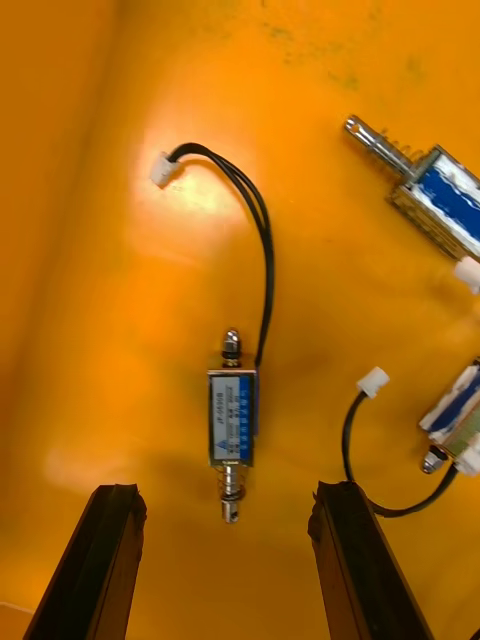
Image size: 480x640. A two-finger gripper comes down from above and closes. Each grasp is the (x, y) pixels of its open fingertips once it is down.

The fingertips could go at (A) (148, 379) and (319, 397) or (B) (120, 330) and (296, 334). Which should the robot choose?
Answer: A

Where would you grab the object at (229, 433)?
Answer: [[176, 447], [290, 446]]

